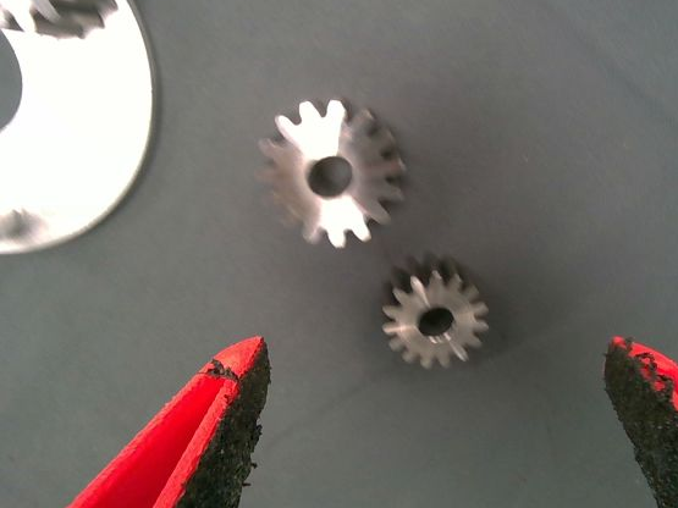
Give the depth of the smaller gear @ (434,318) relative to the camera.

0.193 m

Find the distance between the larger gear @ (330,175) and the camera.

0.167 m

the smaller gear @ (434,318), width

0.038 m

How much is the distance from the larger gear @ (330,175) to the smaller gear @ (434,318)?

0.073 m

